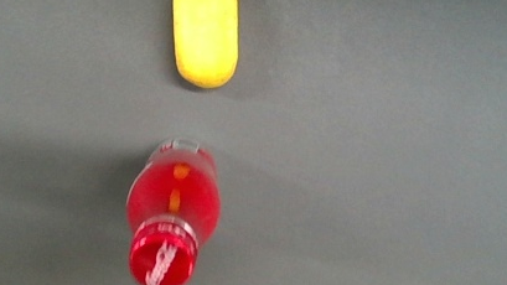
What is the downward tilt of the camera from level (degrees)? 79
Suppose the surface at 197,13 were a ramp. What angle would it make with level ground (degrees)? 13
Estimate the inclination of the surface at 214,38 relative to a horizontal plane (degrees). 8
